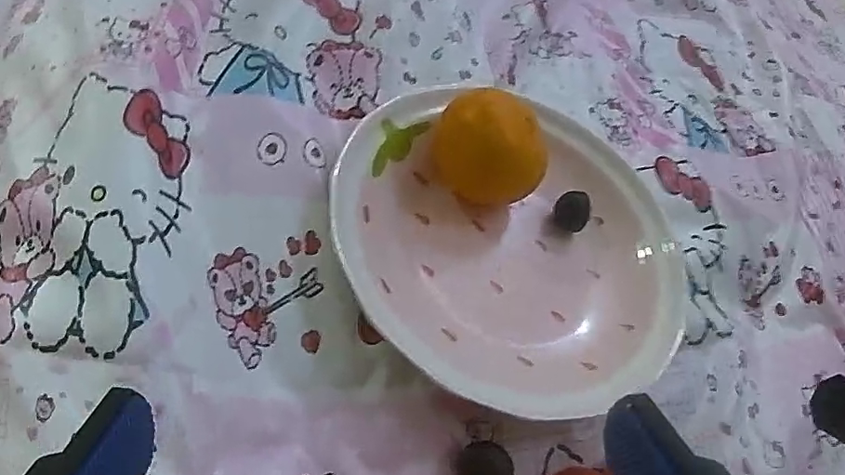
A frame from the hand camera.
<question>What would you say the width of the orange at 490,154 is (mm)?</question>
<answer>Roughly 60mm.</answer>
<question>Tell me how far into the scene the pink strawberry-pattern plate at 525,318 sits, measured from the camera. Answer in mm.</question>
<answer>Roughly 281mm.</answer>
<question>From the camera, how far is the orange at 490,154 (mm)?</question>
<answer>Roughly 279mm.</answer>
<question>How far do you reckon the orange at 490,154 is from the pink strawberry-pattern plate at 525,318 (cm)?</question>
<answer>Roughly 8.4cm.</answer>
